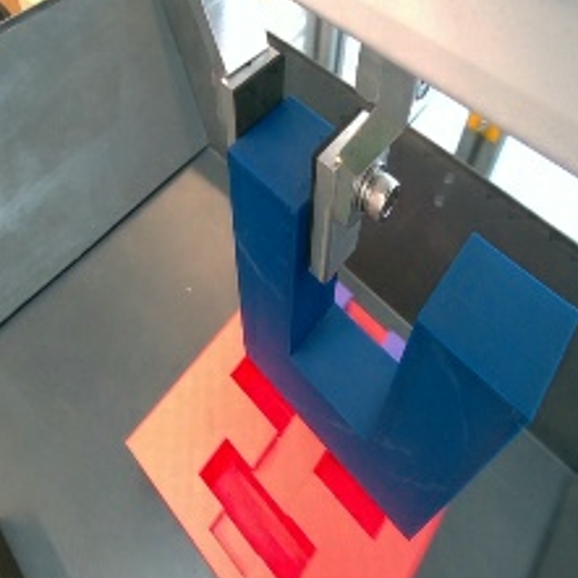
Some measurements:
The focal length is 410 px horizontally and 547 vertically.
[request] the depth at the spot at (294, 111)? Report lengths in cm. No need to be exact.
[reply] Around 14 cm
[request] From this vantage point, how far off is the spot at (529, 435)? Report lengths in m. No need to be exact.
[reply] Around 0.43 m
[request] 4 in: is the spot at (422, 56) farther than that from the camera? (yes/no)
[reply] No
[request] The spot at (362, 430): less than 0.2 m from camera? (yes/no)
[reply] Yes
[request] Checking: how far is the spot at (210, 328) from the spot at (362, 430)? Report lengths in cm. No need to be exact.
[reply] Around 33 cm
